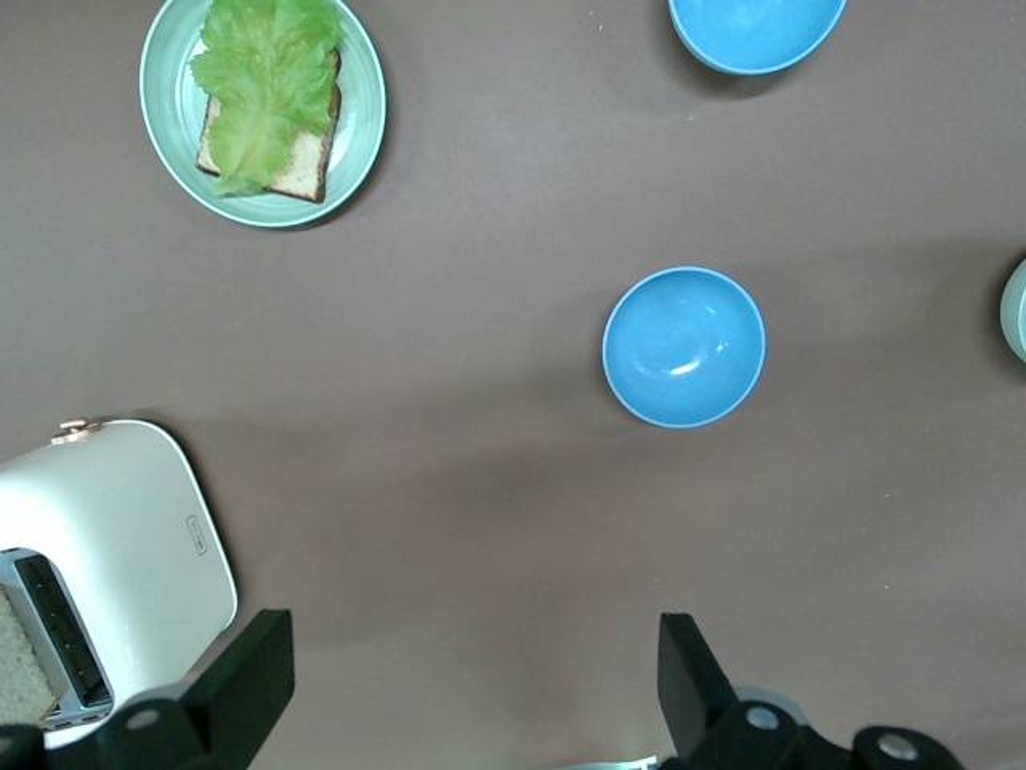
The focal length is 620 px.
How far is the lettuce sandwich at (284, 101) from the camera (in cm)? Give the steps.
Real span ≈ 10.5 cm
Endpoints: (209, 101), (340, 101)
Span in the image = 340 - 209 = 131 px
Depth = focal length × real span / span in the image = 620 × 10.5 / 131 = 49.7 cm
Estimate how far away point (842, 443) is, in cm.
57.9
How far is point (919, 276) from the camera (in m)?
0.541
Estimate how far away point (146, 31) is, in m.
0.508
